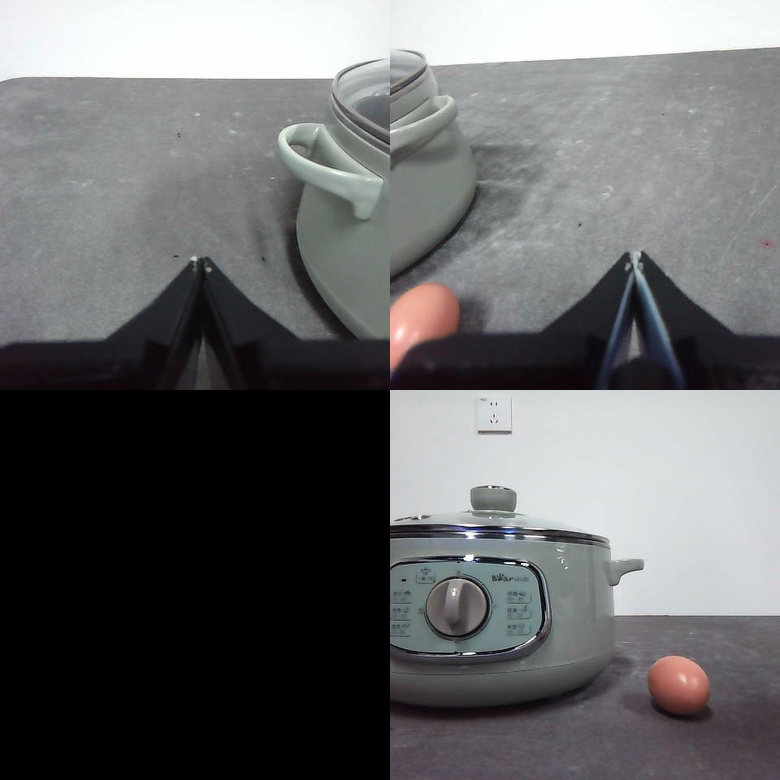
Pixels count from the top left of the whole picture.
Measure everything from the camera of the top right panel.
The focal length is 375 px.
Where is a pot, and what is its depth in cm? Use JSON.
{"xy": [412, 198], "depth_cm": 28.1}
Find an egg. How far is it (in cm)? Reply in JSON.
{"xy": [418, 323], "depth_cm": 22.4}
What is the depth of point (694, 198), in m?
0.347
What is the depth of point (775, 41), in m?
0.683
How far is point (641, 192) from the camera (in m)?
0.364
